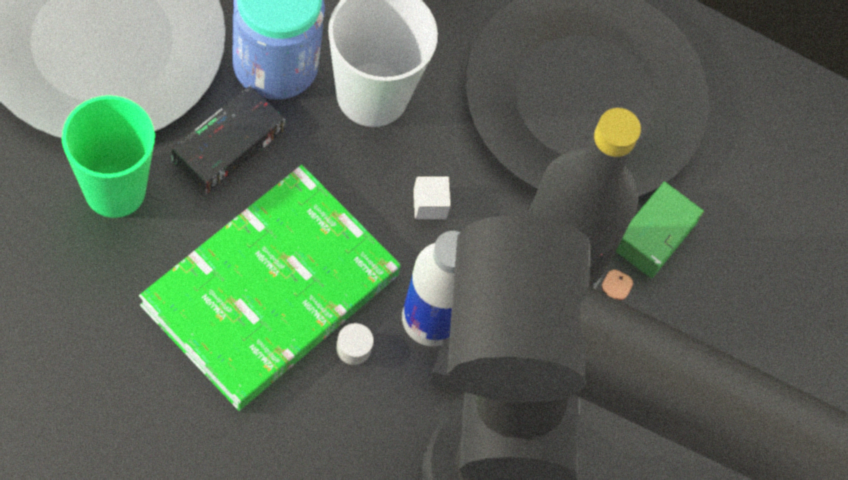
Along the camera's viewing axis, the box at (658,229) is 1.56 meters out.
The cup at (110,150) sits 1.54 meters from the camera.
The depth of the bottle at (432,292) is 1.43 meters.
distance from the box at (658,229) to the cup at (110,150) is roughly 0.47 meters
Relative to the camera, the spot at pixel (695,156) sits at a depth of 1.62 meters.
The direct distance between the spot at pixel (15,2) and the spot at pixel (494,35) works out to 0.43 meters.
